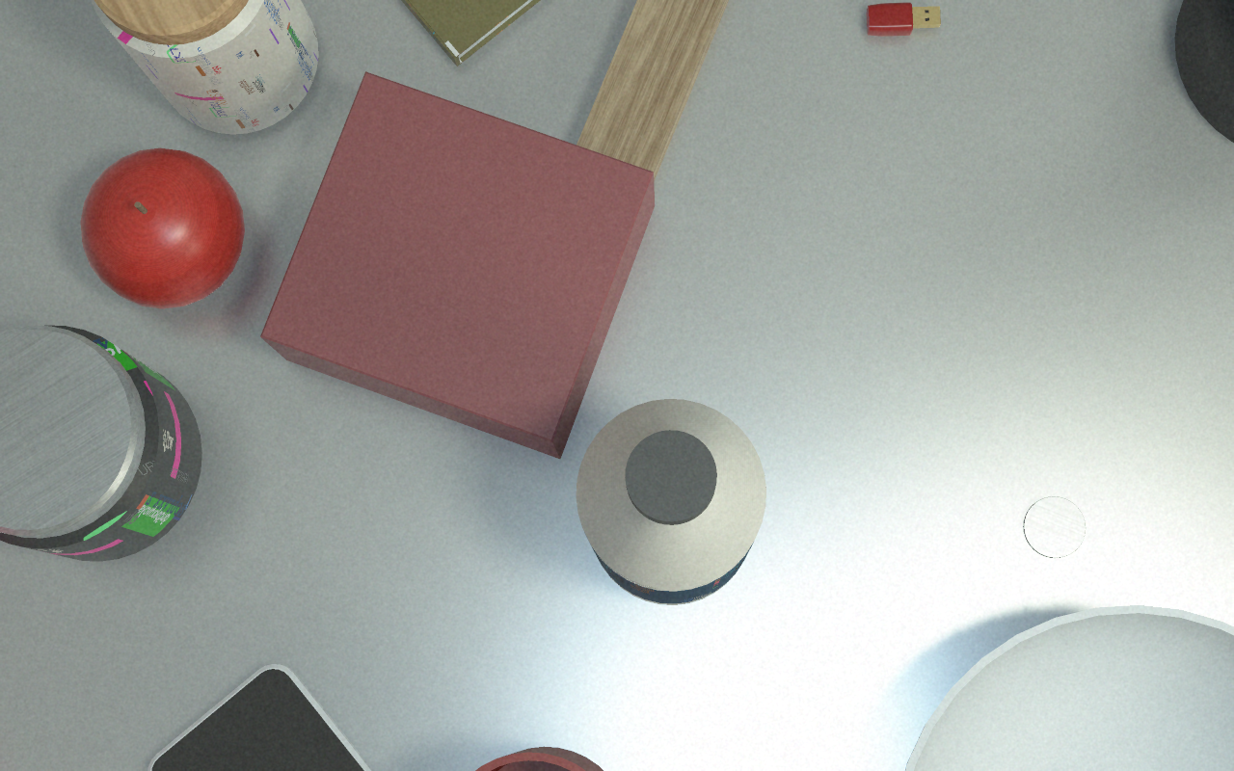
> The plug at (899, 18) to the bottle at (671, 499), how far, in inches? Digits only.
11.7
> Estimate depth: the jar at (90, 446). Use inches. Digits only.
29.5
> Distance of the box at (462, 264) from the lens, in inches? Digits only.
31.4
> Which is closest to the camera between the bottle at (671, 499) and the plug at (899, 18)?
bottle
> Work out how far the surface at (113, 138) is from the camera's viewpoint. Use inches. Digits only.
34.2
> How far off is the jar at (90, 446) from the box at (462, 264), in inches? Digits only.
6.3
